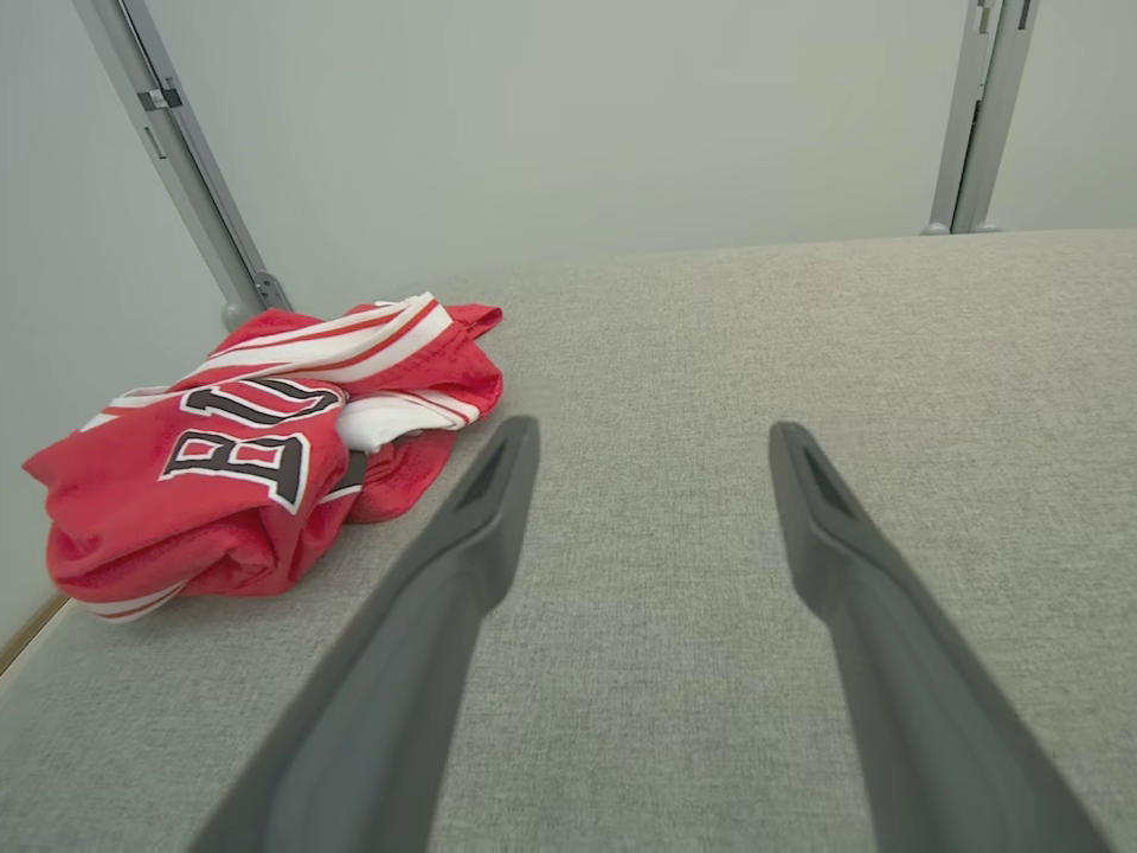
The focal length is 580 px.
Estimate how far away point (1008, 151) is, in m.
0.715
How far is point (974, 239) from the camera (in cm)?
41.9
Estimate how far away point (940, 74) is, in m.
0.674
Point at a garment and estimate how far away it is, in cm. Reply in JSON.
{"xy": [212, 478], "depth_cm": 18.8}
